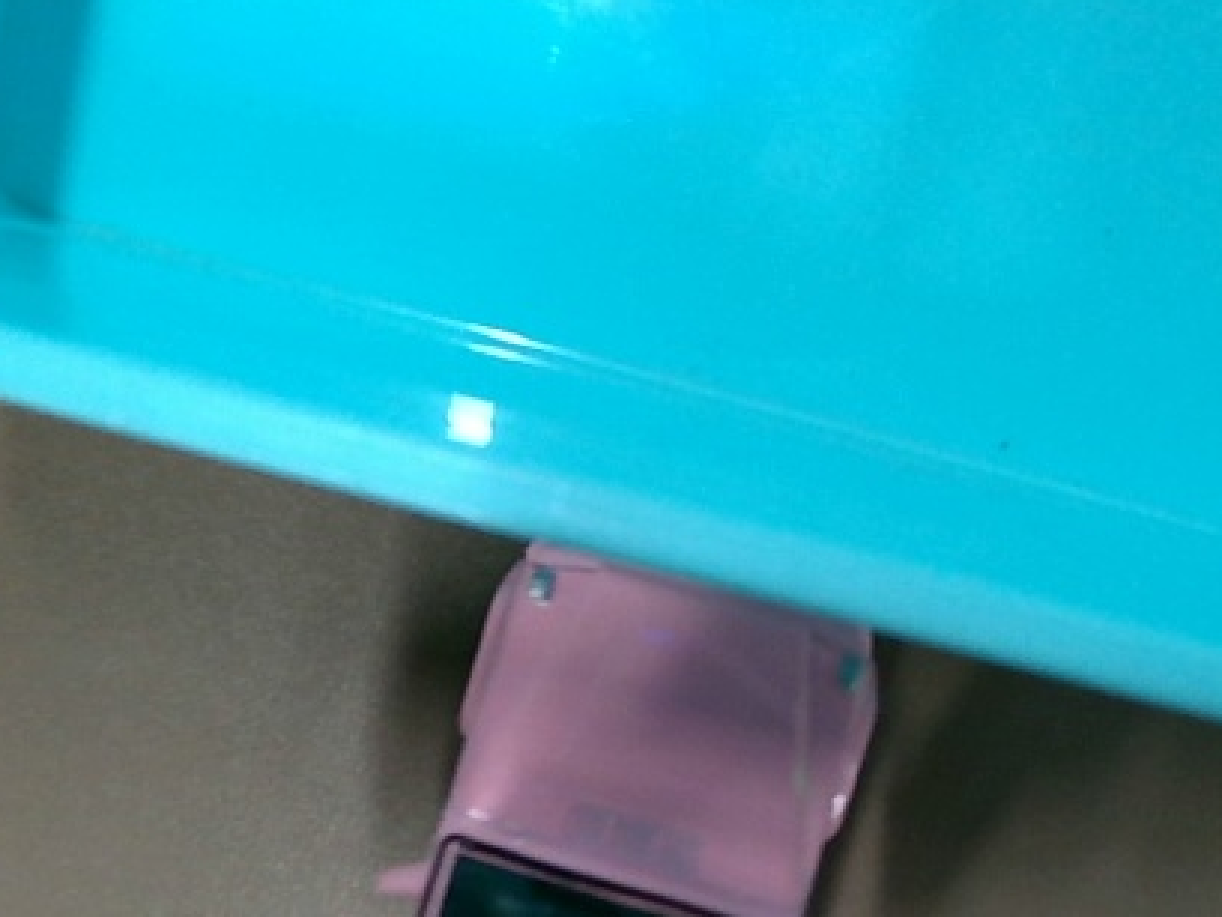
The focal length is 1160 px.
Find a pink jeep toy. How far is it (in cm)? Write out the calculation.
Position in the image: (664, 733)
Opposite edges: (465, 754), (820, 848)
Apparent size = √((820 - 465)² + (848 - 754)²) = 367 px
Physical size ≈ 4.4 cm
Distance = focal length · physical size / apparent size = 1160 · 4.4 / 367 = 13.9 cm
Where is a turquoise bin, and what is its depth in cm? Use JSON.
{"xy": [1077, 270], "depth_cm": 16.5}
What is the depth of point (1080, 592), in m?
0.094
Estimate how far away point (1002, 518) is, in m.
0.133
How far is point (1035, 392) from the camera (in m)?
0.168
